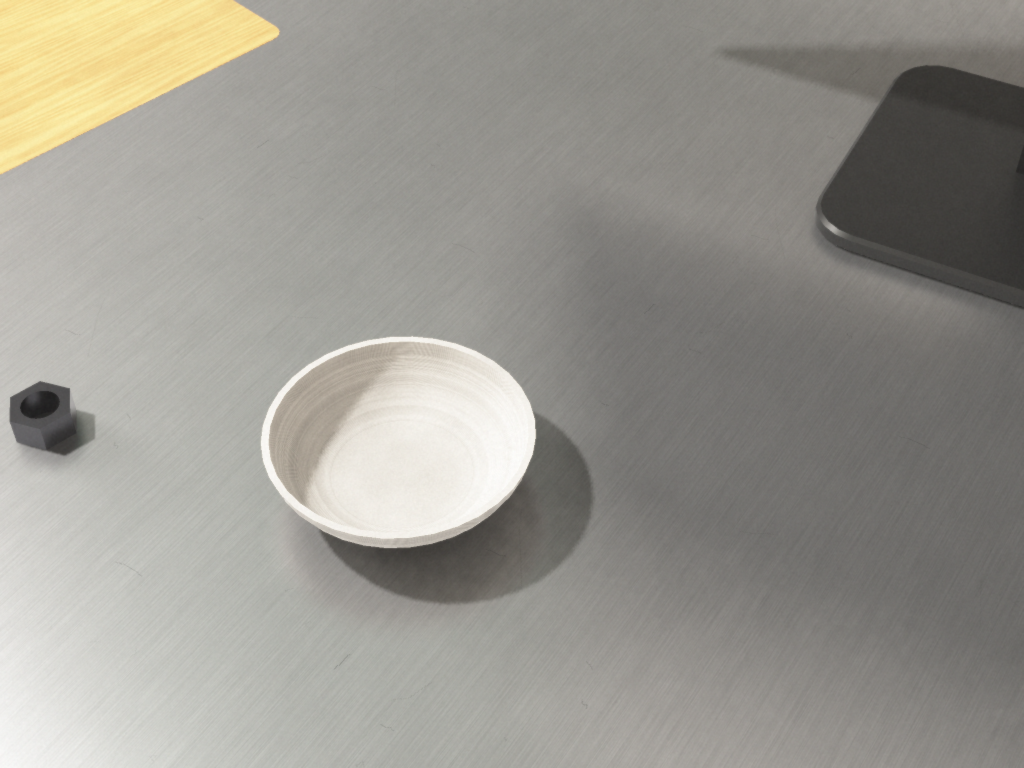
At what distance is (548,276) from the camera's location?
73.1 centimetres

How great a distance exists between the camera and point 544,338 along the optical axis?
70.0 cm

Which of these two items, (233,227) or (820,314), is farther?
(233,227)

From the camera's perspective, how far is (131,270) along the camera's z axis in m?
0.73

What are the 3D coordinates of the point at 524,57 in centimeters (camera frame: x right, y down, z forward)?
(0.7, -18.8, 86.4)

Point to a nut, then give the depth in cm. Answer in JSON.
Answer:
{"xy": [38, 405], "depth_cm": 66.2}

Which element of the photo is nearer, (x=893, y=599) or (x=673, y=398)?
(x=893, y=599)

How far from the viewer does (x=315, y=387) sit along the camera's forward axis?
64.7cm

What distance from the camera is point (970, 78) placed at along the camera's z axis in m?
0.83

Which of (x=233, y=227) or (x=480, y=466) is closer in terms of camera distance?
(x=480, y=466)

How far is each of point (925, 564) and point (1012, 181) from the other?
0.25 metres

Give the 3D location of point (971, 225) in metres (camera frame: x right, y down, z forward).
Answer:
(0.228, -0.078, 0.742)

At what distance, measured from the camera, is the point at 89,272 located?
733 millimetres

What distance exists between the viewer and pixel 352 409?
655 mm

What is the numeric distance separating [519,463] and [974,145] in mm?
336

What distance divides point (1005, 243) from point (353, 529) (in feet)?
1.18

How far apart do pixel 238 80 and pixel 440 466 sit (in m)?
0.32

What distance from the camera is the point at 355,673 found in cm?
57.0
